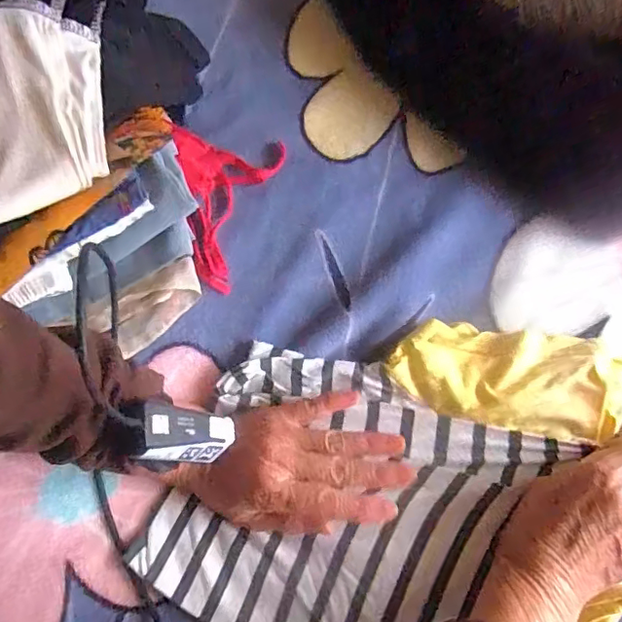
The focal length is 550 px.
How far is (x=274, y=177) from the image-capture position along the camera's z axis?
1.386ft

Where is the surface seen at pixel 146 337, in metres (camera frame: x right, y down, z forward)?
(-0.122, 0.020, 0.409)

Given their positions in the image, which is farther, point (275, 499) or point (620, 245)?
point (620, 245)

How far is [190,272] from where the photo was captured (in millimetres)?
402

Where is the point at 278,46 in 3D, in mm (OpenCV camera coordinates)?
(-26, -214, 457)

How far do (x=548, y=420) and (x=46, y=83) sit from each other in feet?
1.324

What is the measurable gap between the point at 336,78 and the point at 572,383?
293 millimetres

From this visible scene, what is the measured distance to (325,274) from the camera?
1.363 ft

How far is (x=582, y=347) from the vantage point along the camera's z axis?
0.402m

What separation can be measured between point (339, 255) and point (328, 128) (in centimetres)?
10.1

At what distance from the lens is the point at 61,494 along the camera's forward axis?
0.388 meters

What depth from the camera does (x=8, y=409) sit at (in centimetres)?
28.6

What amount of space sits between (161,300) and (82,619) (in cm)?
21.8

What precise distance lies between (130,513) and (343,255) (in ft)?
0.794

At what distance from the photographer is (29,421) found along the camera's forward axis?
11.70 inches

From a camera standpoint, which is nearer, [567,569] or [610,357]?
[567,569]

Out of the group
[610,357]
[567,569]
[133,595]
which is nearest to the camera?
[567,569]

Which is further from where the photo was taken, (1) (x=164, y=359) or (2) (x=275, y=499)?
(1) (x=164, y=359)

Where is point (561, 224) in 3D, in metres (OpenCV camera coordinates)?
(0.189, -0.065, 0.423)

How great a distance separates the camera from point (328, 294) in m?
0.414

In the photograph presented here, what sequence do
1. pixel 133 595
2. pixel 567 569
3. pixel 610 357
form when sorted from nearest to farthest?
pixel 567 569 → pixel 133 595 → pixel 610 357

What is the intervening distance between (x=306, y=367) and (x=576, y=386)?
0.190 m

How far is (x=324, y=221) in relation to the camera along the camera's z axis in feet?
1.366
